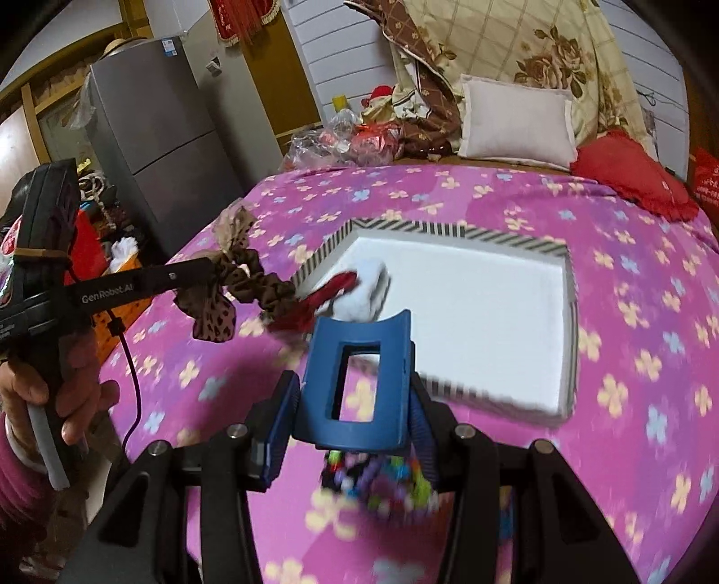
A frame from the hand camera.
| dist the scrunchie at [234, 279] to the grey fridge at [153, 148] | 1274 millimetres |
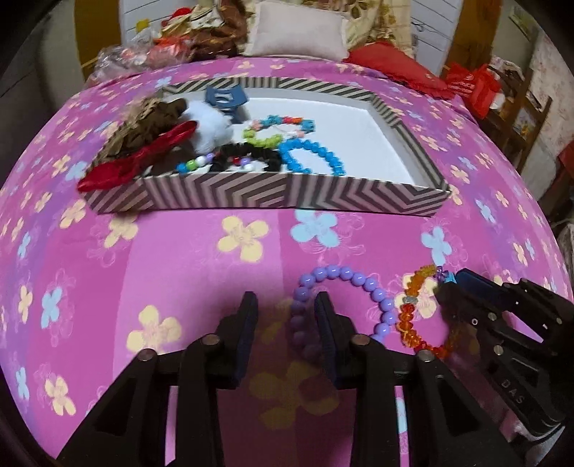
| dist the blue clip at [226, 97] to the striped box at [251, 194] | 178 millimetres |
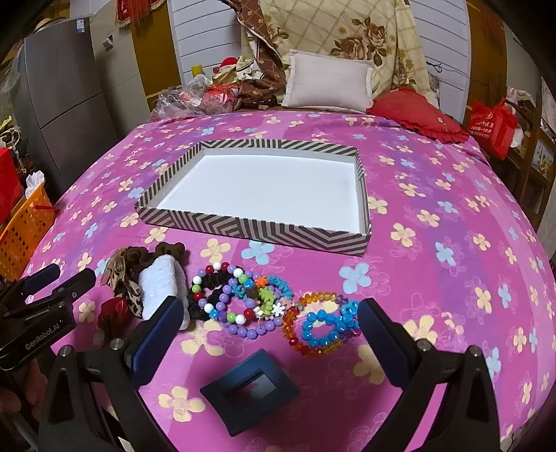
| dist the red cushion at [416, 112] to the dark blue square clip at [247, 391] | 878 millimetres |
